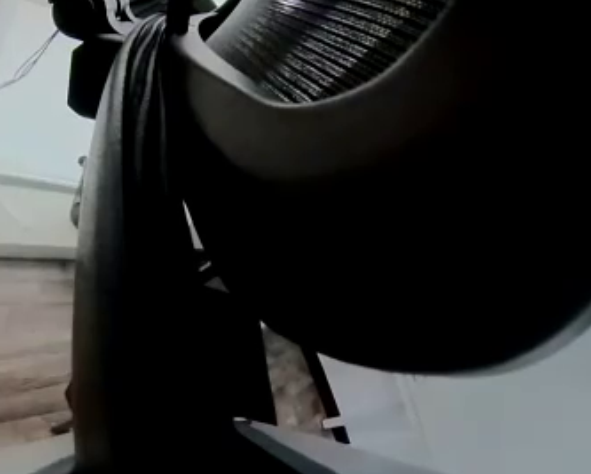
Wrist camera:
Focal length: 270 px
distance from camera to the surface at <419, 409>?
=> 987mm.
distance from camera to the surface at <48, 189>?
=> 805mm.
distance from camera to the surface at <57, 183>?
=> 831mm.
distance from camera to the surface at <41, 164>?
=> 770mm.
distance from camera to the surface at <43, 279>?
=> 678mm.
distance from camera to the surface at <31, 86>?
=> 566mm.
